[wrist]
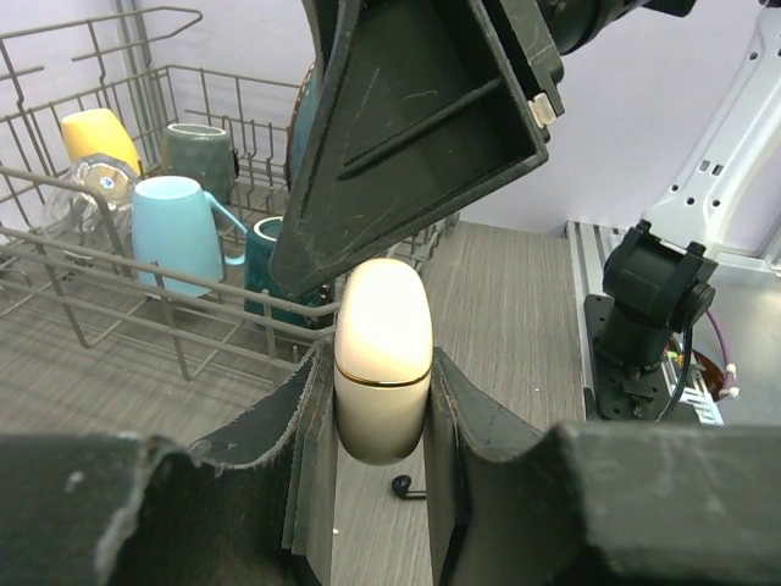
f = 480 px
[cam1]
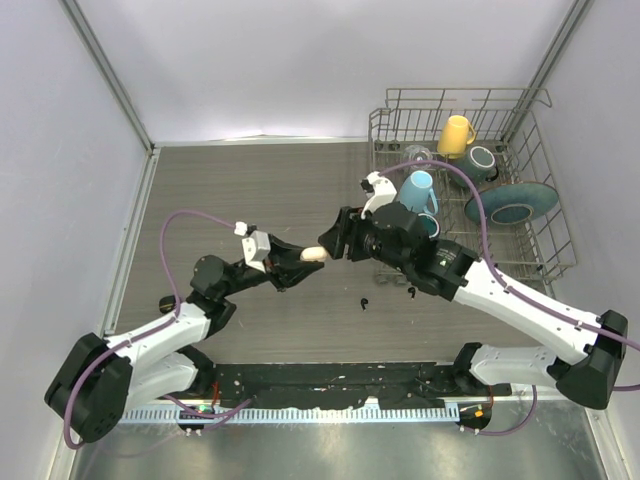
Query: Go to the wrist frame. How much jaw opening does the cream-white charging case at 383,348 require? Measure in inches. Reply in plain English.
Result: Measured across, the cream-white charging case at 383,348 comes to 0.8 inches.
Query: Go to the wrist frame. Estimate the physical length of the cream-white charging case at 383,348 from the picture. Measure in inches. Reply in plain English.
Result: A ruler laid along the cream-white charging case at 383,348 would read about 2.0 inches.
